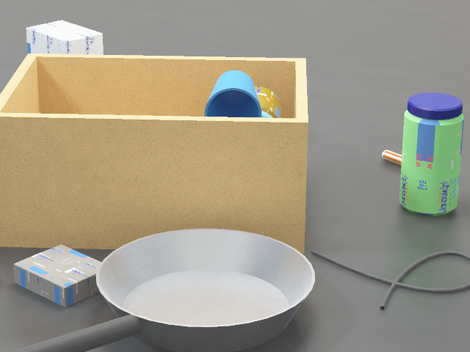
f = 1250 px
The direct distance between the box @ (59, 275) and the cup @ (233, 98) works out to 0.4 m.
The range from the camera to the pan @ (195, 292) is 1.4 m.
Checking the point at (94, 108) against the box @ (59, 275), the one with less depth is the box @ (59, 275).
The point at (110, 288) sits 1.4 m from the camera.
Depth-wise, of the point at (24, 32) and the point at (40, 57), the nearer is the point at (40, 57).
